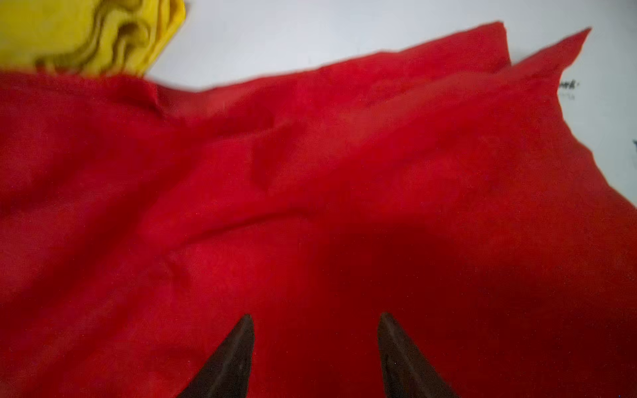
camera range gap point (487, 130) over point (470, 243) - 32 mm
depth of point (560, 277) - 147 mm
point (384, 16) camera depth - 274 mm
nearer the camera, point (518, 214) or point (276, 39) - point (518, 214)
